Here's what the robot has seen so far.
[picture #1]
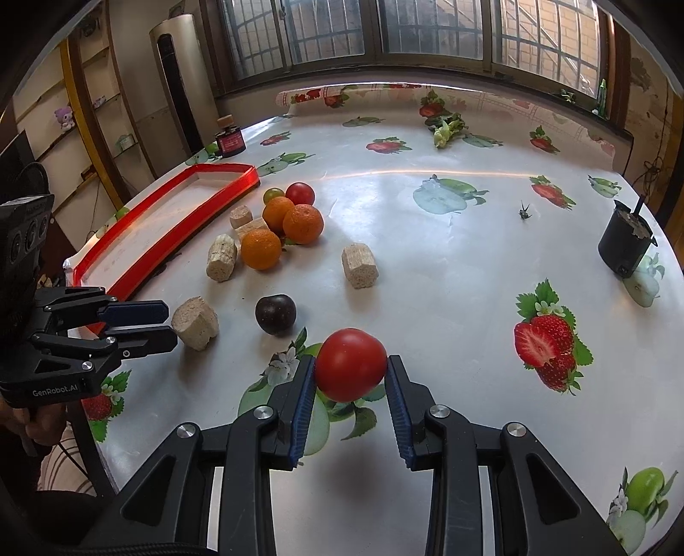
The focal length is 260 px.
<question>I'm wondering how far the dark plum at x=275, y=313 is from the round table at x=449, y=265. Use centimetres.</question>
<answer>Just about 13.8 cm.</answer>
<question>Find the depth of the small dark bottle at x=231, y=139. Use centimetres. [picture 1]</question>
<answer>It's about 44.4 cm away.</answer>
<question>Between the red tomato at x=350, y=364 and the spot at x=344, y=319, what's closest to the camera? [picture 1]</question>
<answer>It's the red tomato at x=350, y=364.</answer>
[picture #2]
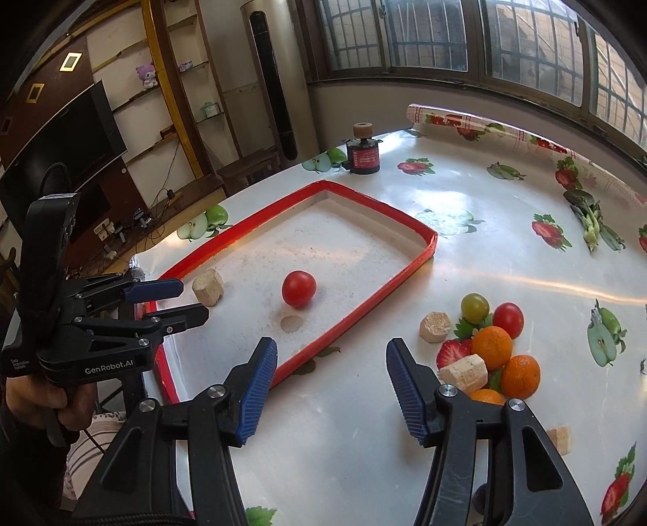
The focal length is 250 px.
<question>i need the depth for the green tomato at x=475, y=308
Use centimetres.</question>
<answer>That's 18.9 cm.</answer>
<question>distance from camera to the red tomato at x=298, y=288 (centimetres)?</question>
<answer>That's 22.6 cm.</answer>
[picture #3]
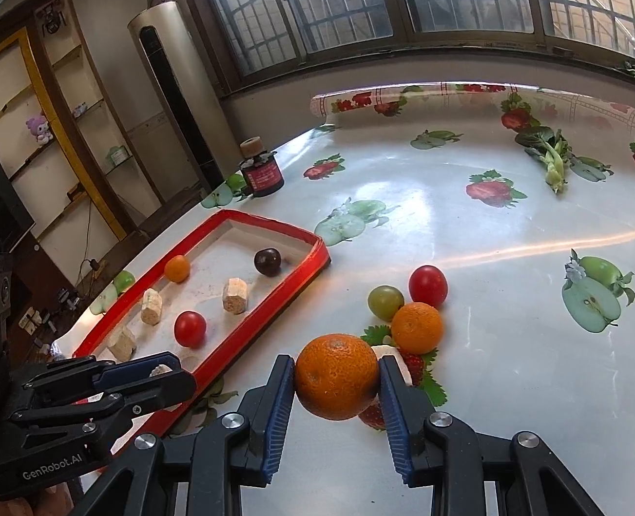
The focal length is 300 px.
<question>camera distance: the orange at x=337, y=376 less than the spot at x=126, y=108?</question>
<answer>yep</answer>
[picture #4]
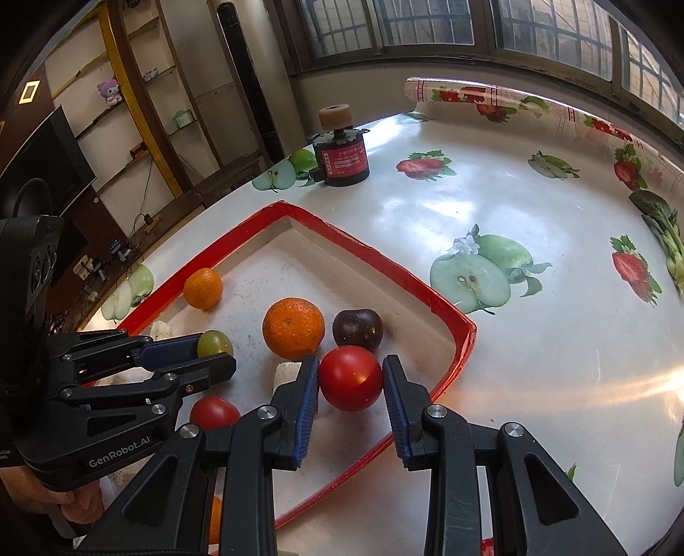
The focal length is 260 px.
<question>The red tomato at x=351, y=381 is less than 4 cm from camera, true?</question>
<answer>nope</answer>
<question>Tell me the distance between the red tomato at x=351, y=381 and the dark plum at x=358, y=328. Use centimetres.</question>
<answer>About 3.7 cm.</answer>
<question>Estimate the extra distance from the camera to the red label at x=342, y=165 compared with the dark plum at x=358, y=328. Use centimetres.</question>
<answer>I'd say 12.4 cm.</answer>
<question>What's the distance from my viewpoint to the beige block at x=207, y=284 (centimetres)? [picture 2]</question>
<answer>It's roughly 24.1 cm from the lens.</answer>
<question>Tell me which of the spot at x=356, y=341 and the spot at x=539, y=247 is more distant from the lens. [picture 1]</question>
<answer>The spot at x=539, y=247 is further.</answer>
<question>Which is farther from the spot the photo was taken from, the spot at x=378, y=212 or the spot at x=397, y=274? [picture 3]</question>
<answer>I think the spot at x=378, y=212.</answer>
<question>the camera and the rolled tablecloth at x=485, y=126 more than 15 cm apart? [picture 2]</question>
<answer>yep</answer>
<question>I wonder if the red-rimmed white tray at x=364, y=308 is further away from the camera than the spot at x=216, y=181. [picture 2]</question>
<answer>nope</answer>
